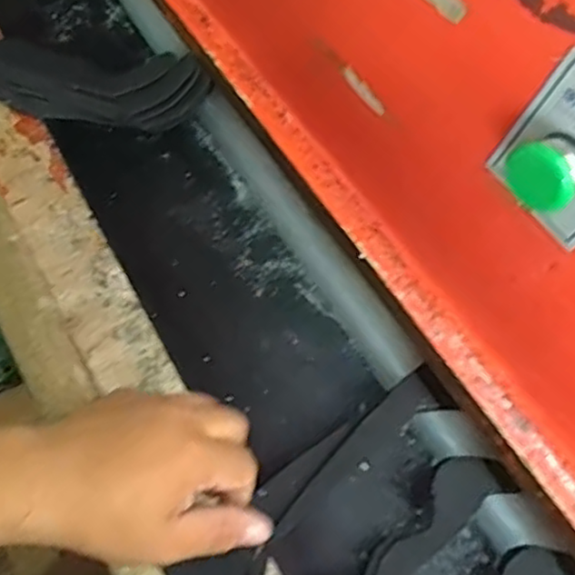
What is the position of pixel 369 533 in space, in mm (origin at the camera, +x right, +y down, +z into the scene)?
(51, 164, 509)

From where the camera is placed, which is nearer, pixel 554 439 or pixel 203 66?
pixel 554 439

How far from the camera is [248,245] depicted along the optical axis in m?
0.583

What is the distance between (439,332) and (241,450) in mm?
165

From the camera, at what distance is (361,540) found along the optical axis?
50.5cm

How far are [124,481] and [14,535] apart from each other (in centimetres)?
5.6

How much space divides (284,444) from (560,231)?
25.1cm

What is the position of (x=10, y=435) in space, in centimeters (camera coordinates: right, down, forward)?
(-14.4, 7.6, 34.7)

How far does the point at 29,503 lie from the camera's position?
330 millimetres

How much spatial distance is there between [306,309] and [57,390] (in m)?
0.214

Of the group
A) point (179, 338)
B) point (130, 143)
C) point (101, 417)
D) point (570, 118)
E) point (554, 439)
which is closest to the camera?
point (570, 118)

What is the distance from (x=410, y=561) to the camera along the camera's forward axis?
47.7 centimetres

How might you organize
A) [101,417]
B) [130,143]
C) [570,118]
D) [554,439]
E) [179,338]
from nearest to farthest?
[570,118], [101,417], [554,439], [179,338], [130,143]

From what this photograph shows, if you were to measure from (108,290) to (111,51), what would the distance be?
268mm

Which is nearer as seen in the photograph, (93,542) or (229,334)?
(93,542)

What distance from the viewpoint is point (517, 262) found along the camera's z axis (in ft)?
1.328

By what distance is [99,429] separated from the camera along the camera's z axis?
0.360 meters

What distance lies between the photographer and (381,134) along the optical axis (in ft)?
1.506

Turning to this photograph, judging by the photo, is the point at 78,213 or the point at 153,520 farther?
the point at 78,213

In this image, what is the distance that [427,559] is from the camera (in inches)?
19.40

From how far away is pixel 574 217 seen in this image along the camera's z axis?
13.82 inches

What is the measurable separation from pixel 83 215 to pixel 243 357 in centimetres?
17.7

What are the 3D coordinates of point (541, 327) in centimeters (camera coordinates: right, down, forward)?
(14.0, 1.9, 41.4)
